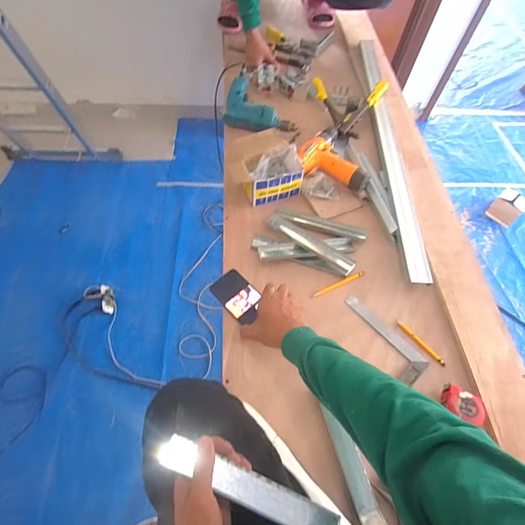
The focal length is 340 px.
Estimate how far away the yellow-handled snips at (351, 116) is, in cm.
99.5
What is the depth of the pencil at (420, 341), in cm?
68.6
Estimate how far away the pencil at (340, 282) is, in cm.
74.0
